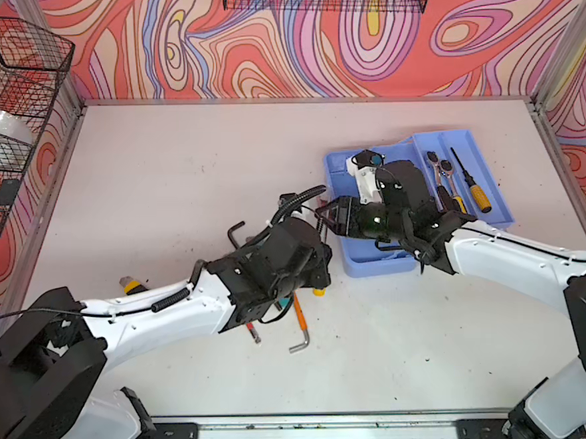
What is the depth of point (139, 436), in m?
0.638
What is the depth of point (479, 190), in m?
0.920
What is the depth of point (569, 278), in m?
0.495
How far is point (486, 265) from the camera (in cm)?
59.7
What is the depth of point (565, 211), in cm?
104.3
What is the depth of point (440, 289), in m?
0.918
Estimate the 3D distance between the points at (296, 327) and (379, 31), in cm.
67.9
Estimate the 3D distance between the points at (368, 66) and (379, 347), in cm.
65.5
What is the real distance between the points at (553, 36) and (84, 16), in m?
1.087
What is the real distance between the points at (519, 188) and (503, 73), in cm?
31.9
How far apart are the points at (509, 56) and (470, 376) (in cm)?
75.7
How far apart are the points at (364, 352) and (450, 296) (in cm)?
19.8
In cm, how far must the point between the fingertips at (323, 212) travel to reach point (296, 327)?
21.1
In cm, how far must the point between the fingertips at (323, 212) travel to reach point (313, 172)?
22.4
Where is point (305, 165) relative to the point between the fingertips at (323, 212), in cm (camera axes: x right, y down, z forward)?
-2.3, -7.8, 22.0
